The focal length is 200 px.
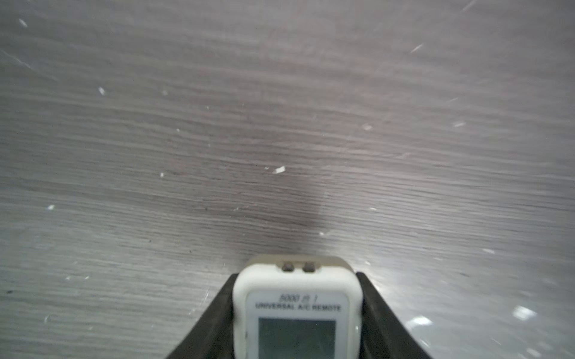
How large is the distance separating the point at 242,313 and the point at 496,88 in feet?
0.629

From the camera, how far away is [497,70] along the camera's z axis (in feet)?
0.436

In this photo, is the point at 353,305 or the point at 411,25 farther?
the point at 411,25

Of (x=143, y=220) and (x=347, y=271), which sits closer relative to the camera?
(x=347, y=271)

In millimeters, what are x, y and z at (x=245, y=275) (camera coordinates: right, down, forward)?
(-18, 35, 73)

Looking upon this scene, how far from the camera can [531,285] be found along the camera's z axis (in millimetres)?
140

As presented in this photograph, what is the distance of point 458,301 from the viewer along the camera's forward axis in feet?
0.452

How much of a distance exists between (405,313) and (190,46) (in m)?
0.213

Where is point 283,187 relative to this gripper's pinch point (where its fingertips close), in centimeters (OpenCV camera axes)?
(-0.6, -4.2, 3.5)

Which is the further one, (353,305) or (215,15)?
(215,15)

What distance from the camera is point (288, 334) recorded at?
2.80 inches

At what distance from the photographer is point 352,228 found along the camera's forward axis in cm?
13.2

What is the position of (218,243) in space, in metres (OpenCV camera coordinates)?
(-0.048, 0.043, 0.128)

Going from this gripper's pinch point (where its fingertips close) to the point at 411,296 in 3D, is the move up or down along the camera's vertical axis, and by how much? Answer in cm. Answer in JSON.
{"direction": "down", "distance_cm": 2.8}

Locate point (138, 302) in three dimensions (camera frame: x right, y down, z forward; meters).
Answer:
(-0.099, 0.078, 0.127)

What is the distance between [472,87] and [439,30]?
4.1 centimetres

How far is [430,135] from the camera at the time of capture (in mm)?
132

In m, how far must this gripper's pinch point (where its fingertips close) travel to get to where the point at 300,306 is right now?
0.024

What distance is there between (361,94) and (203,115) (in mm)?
100

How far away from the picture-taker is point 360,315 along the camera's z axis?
7.4 cm

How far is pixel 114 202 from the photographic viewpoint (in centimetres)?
12.4

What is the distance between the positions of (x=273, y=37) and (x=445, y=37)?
0.365 feet

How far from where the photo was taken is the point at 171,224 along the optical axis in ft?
0.415

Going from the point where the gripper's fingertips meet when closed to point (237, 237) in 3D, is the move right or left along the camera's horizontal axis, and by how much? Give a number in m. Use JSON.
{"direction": "left", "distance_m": 0.036}

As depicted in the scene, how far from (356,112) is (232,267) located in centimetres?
12.2
